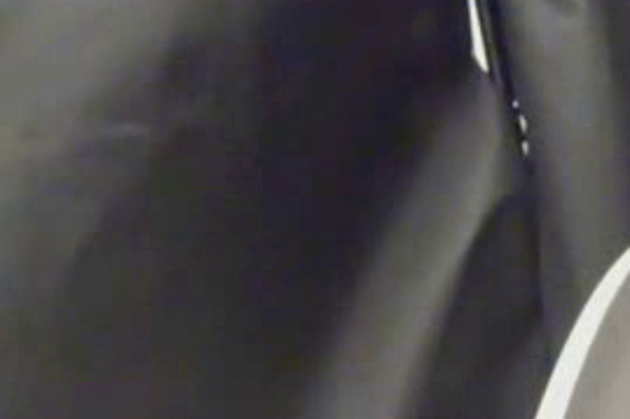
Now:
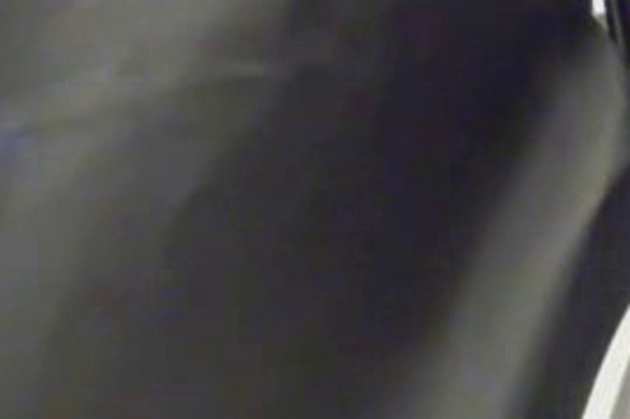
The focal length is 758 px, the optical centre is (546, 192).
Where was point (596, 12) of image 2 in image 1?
[475, 53]
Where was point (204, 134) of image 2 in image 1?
[94, 190]
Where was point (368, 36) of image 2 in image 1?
[241, 93]
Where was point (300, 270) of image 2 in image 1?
[186, 310]
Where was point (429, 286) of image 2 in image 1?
[308, 321]
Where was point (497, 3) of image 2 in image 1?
[367, 53]
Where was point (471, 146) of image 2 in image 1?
[344, 189]
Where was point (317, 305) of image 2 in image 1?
[203, 341]
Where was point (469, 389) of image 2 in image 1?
[352, 415]
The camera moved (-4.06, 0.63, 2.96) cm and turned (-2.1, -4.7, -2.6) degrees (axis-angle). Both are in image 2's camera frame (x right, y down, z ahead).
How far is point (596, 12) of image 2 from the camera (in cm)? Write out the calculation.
Same point in image 1: (475, 53)
Lens distortion: too large to triangulate
Estimated depth ≈ 52.2 cm
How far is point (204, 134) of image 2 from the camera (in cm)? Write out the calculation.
Same point in image 1: (94, 190)
Lens distortion: too large to triangulate
Estimated depth ≈ 29.0 cm
